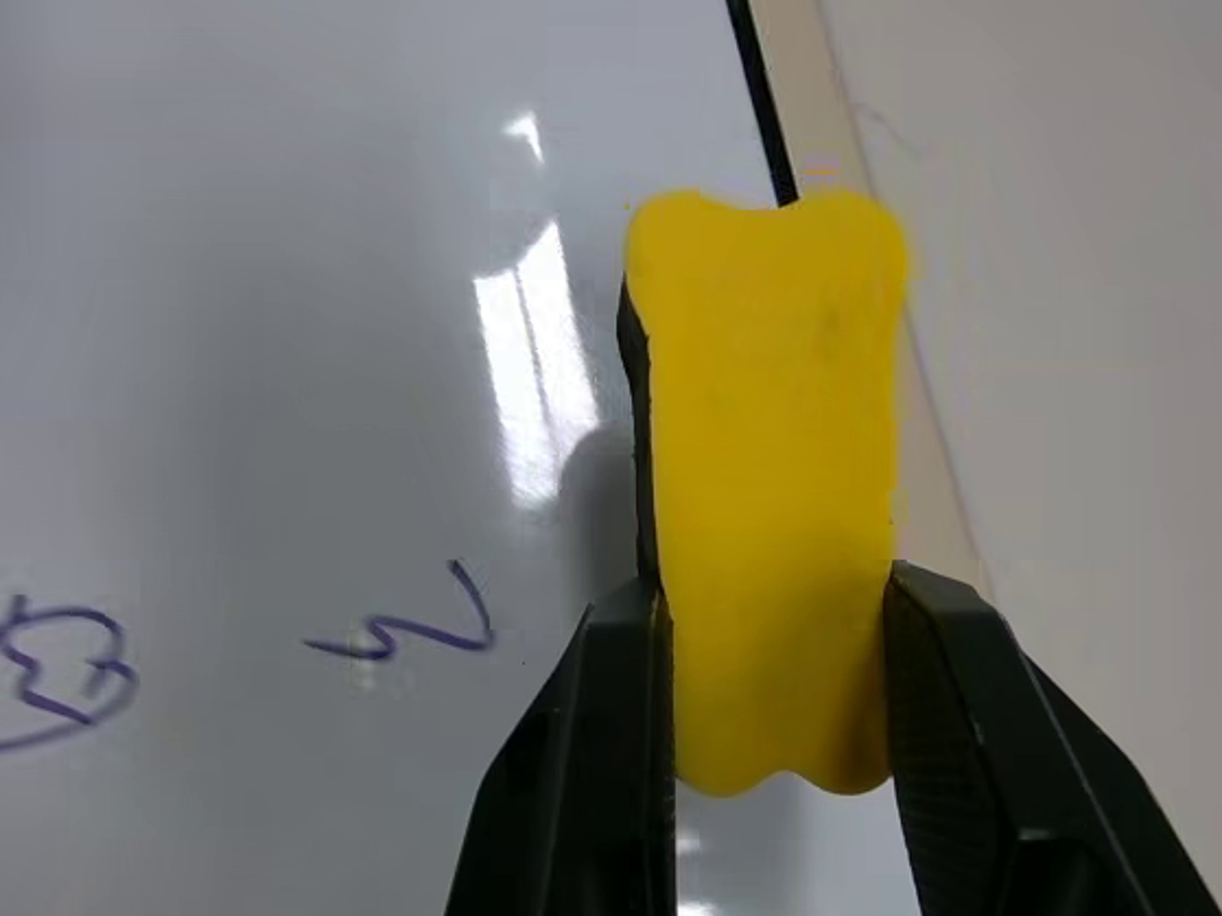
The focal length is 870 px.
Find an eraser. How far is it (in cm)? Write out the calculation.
Position in the image: (779, 482)
Edges: (767, 210), (767, 777)
Apparent size = 777 - 210 = 567 px
Actual size: about 6.2 cm
Depth = focal length * actual size / apparent size = 870 * 6.2 / 567 = 9.5 cm
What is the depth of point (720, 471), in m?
0.09
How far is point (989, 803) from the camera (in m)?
0.07
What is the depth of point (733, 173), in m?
0.17
